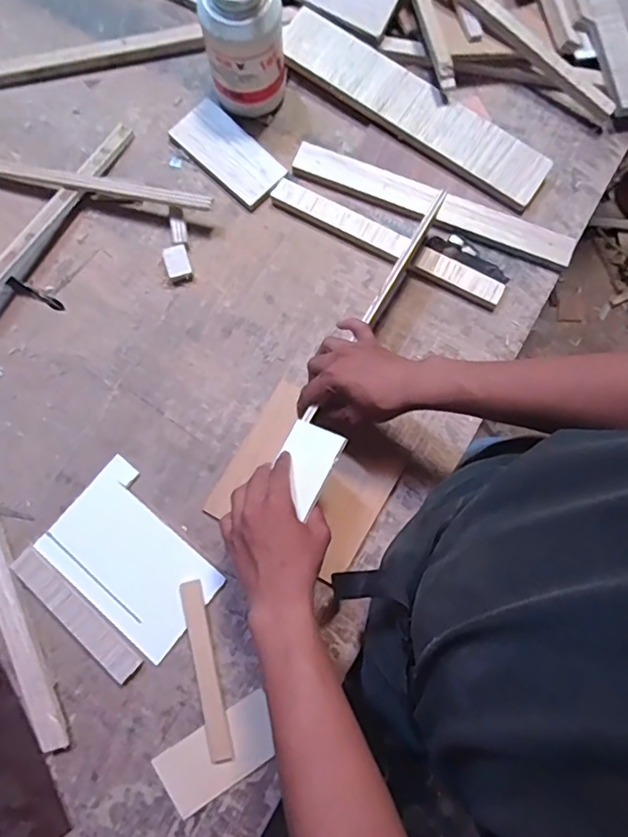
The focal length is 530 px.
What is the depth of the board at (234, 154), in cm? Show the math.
Edge pixels: (185, 116), (269, 193)
Actual size ≈ 15.3 cm
Size in the image = sqrt((269 - 185)^2 + (193 - 116)^2) = 114 px
Distance = focal length * actual size / size in the image = 530 * 15.3 / 114 = 71.1 cm
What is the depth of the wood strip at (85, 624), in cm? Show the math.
Edge pixels: (20, 555), (134, 674)
Actual size ≈ 18.7 cm
Size in the image = sqrt((134 - 20)^2 + (674 - 555)^2) = 165 px
Distance = focal length * actual size / size in the image = 530 * 18.7 / 165 = 60.1 cm
